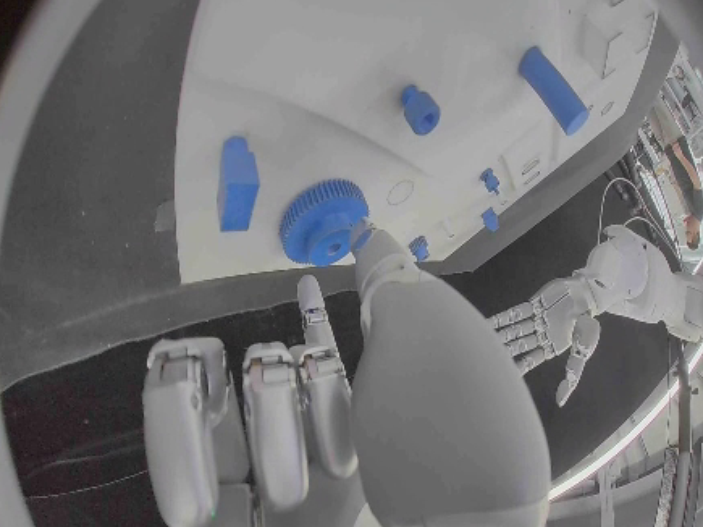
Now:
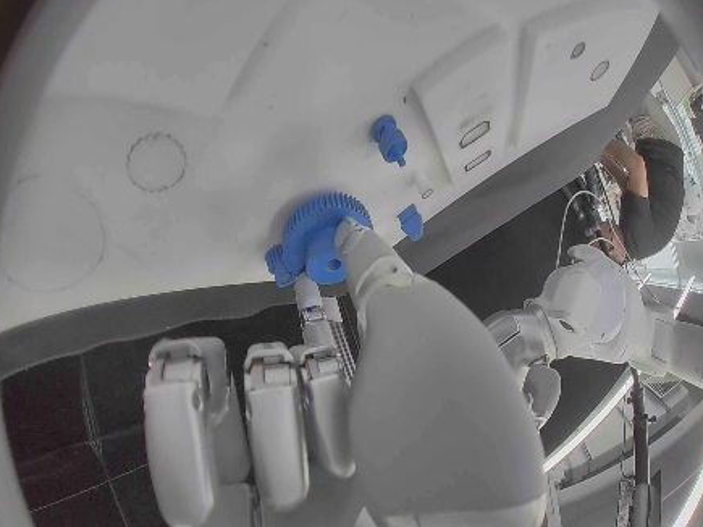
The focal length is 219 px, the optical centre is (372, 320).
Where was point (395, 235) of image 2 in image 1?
[477, 225]
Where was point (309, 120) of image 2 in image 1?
[460, 175]
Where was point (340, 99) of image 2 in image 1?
[473, 165]
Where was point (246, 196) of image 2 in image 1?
[421, 208]
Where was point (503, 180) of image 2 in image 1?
[549, 181]
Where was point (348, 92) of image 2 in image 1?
[477, 163]
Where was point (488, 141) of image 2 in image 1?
[538, 167]
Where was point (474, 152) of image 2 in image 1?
[530, 175]
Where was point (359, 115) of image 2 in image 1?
[478, 170]
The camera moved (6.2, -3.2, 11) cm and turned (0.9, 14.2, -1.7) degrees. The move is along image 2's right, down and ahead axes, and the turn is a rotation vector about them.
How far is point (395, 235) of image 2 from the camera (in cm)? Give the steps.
Same point in image 1: (477, 225)
Lens distortion: too large to triangulate
Estimated depth ≈ 24.9 cm
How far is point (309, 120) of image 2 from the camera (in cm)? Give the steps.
Same point in image 1: (460, 175)
Lens distortion: too large to triangulate
Estimated depth ≈ 7.4 cm
